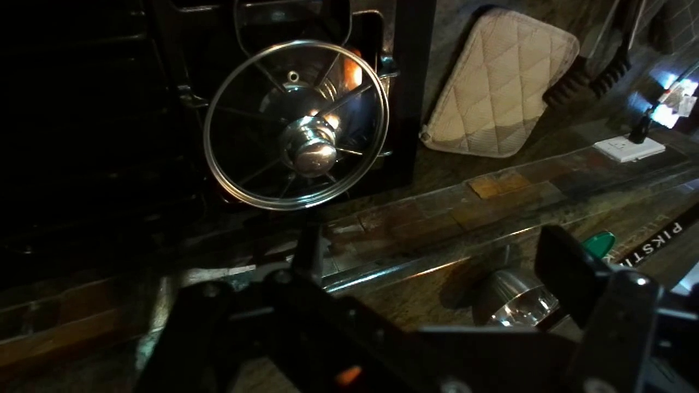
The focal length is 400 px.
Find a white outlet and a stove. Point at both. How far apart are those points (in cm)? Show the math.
White outlet: at (620, 149), depth ≈ 74.1 cm
Stove: at (195, 137), depth ≈ 40.4 cm
Difference across the image ≈ 65.4 cm
Depth difference = 74.1 - 40.4 = 33.7 cm
Total distance = √(difference across the image² + depth difference²) = √(65.4² + 33.7²) = 73.6 cm
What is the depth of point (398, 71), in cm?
46.6
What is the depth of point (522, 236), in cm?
59.7
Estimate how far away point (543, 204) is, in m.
0.632
